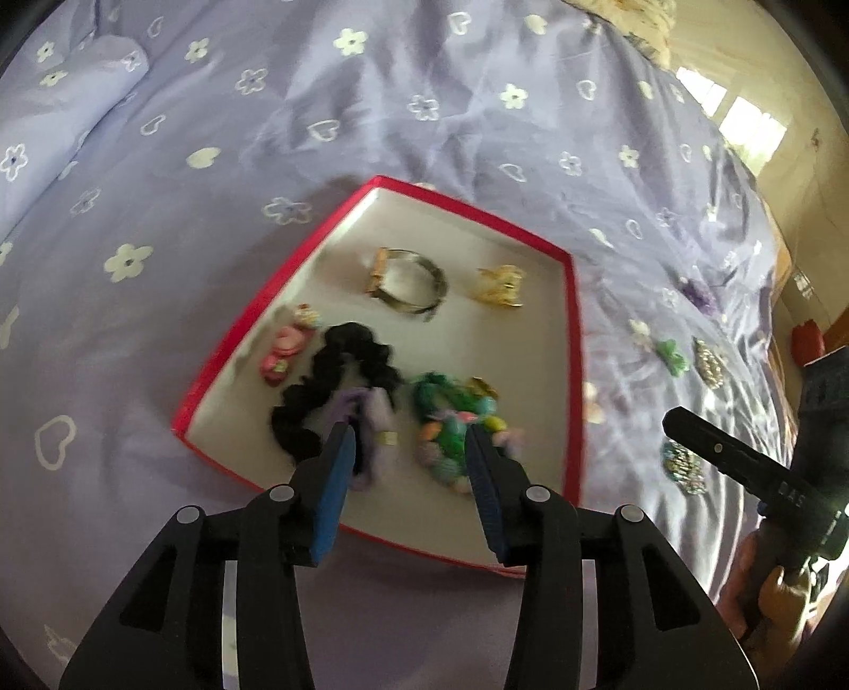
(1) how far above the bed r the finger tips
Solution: The tool tip's height over the bed is 4.3 cm.
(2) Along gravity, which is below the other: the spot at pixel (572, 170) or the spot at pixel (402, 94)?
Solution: The one that's lower is the spot at pixel (572, 170).
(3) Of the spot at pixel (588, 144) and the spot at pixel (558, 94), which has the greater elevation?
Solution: Of the spot at pixel (588, 144) and the spot at pixel (558, 94), the spot at pixel (558, 94) is higher.
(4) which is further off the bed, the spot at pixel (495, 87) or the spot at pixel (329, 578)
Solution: The one that's higher is the spot at pixel (495, 87).
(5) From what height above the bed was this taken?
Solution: The lens's height over the bed is 16.8 cm.
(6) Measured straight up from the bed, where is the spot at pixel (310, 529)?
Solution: Relative to the bed, the height of the spot at pixel (310, 529) is 8.5 cm.
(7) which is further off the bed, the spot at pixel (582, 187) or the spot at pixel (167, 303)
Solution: Of the spot at pixel (582, 187) and the spot at pixel (167, 303), the spot at pixel (582, 187) is higher.
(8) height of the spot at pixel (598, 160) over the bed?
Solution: Measured up from the bed, the spot at pixel (598, 160) is at 6.3 cm.
